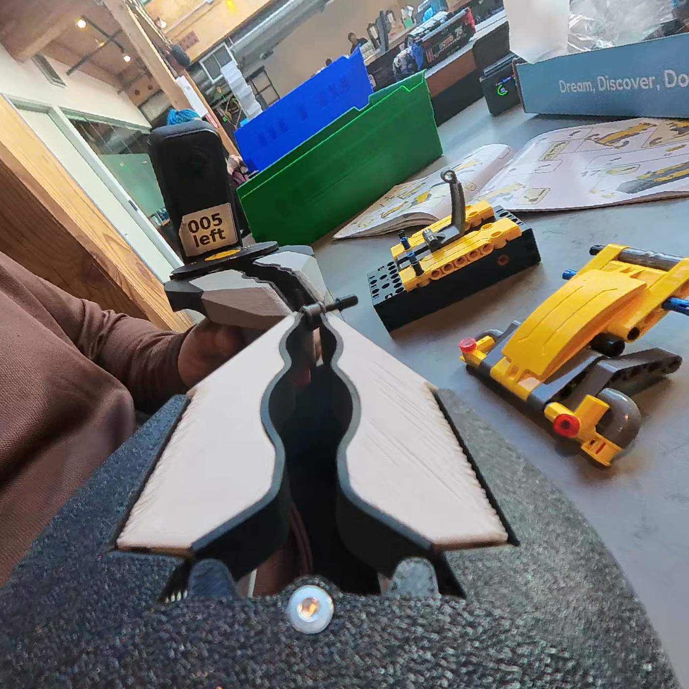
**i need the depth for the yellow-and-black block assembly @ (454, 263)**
25.1 cm

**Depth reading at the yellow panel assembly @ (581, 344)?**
16.3 cm

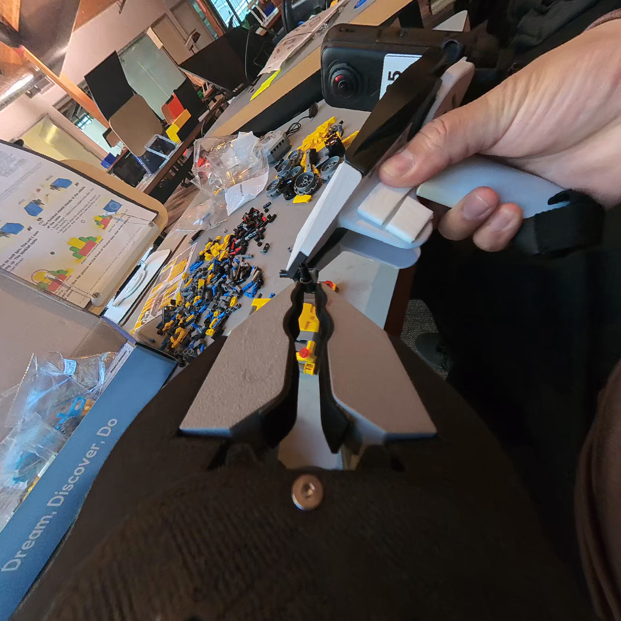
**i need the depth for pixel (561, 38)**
61.5 cm

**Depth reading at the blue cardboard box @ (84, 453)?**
27.8 cm

